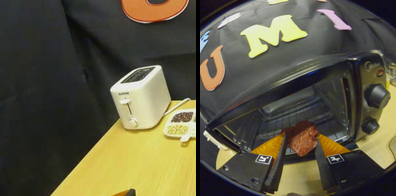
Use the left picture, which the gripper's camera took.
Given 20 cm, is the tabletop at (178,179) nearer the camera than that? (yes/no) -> No.
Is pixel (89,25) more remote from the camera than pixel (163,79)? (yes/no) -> Yes.
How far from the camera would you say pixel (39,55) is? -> About 75 cm.
